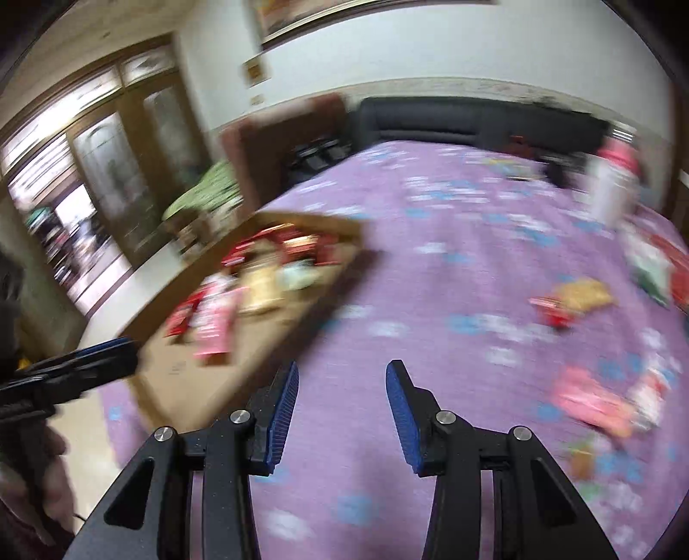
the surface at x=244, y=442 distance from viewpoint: 6.6 centimetres
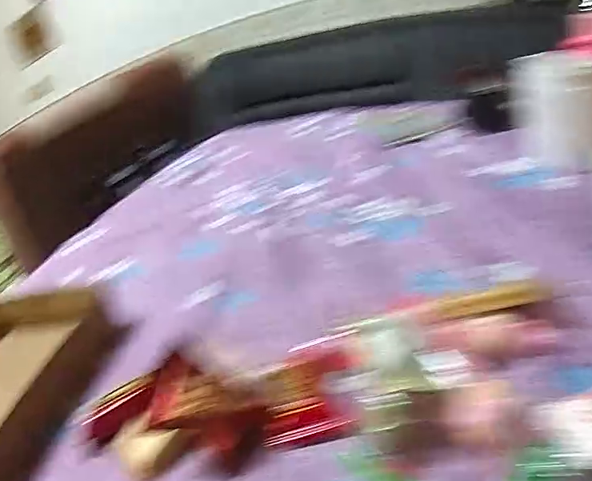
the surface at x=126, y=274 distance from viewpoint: 47.2 centimetres
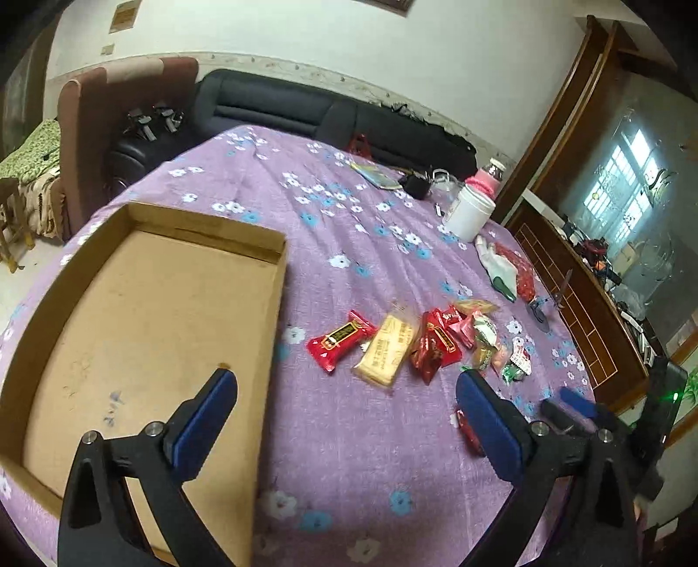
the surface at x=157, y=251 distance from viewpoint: 23.3 centimetres
